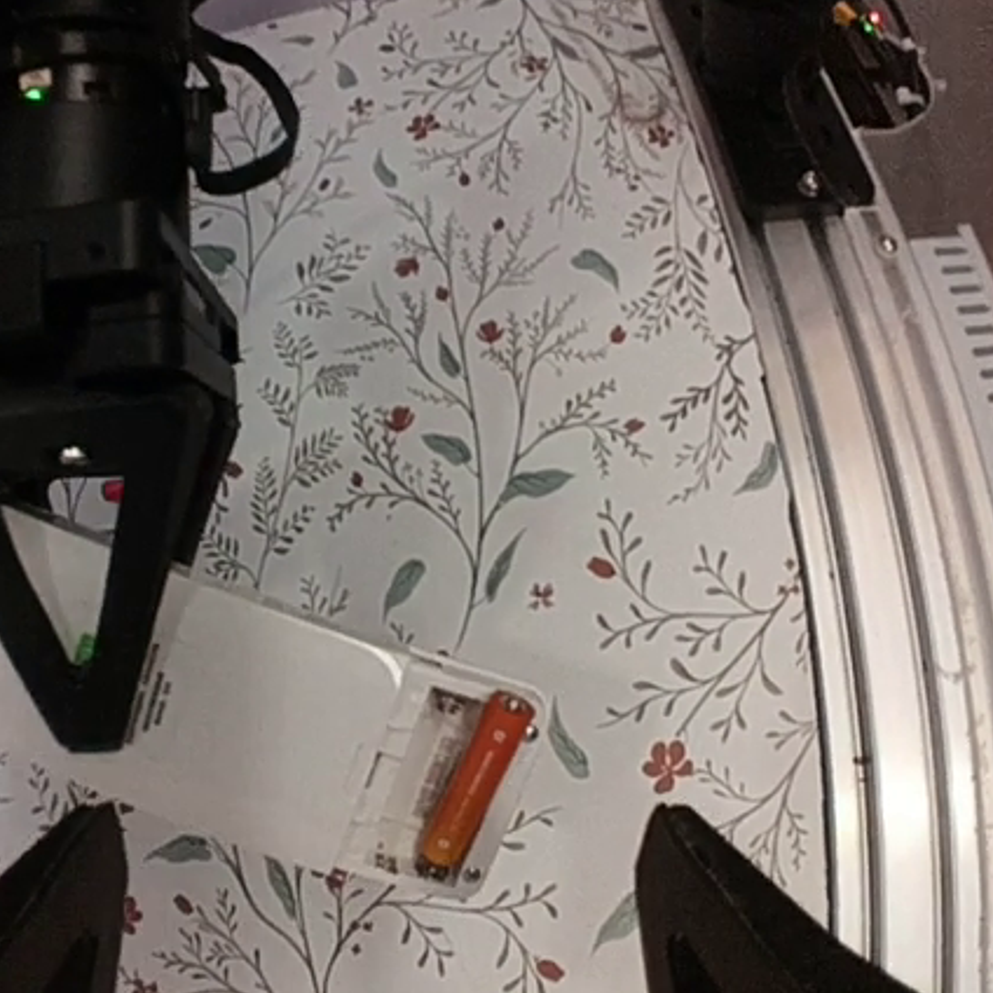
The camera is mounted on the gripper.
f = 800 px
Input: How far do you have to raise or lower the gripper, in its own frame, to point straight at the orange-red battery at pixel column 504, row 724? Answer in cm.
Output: down 3.1
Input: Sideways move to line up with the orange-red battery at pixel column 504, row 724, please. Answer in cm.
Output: right 2.5
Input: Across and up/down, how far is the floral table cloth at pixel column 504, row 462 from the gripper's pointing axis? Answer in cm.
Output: right 5.0 and down 5.6
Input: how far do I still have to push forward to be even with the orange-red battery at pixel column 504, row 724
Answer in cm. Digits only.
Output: 5.6
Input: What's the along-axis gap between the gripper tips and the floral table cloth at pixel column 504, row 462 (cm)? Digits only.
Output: 23.1
